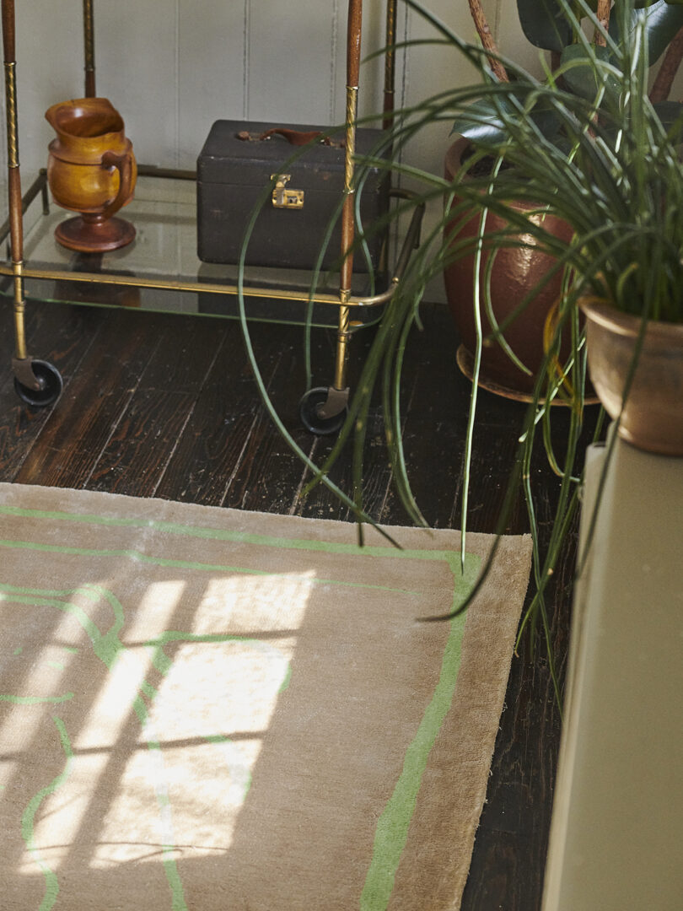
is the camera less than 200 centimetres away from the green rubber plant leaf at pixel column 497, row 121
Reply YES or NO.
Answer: NO
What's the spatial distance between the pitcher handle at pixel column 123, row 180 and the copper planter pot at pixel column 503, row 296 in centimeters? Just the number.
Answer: 59
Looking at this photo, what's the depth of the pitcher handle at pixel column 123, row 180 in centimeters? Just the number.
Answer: 255
